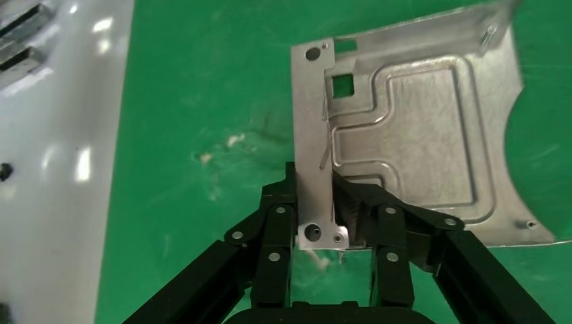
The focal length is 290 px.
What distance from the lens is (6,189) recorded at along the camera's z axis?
385mm
